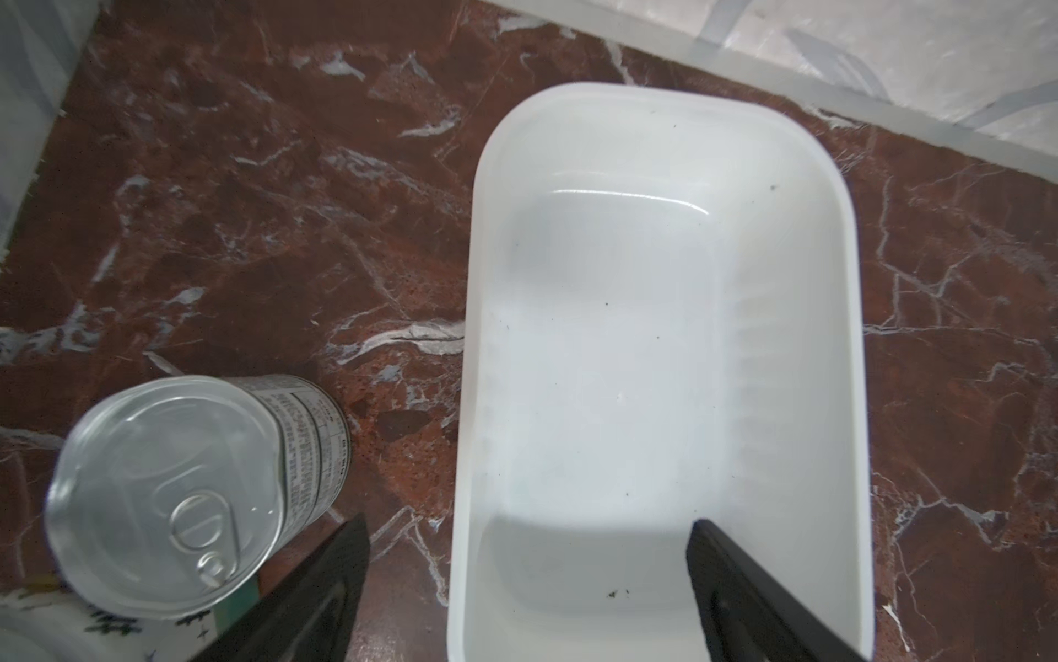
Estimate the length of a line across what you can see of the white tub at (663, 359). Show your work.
Actual span ≈ 16.3 cm
Edges: (463, 372), (863, 372)
Span in the image = 863 − 463 = 400 px
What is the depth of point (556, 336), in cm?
20.9
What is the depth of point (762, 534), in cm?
19.1
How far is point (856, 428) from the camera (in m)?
0.15
